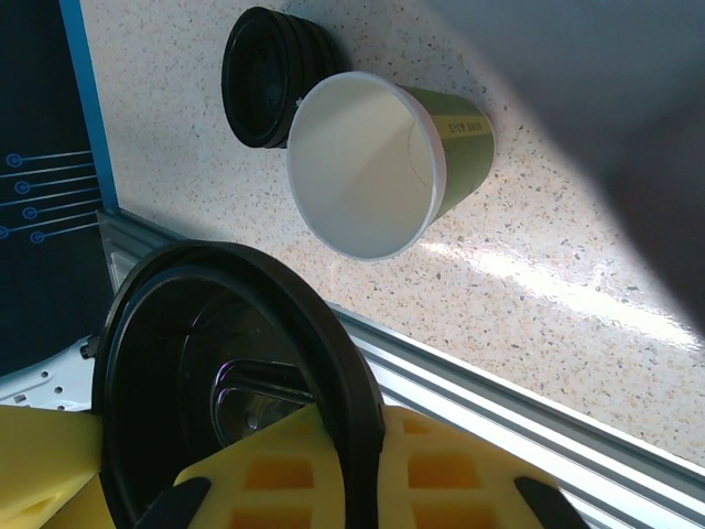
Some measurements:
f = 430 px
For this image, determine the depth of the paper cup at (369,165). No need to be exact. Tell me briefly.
0.27 metres, roughly.

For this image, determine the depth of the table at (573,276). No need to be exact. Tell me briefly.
0.26 metres, roughly.

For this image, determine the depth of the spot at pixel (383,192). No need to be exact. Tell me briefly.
0.28 metres, roughly.

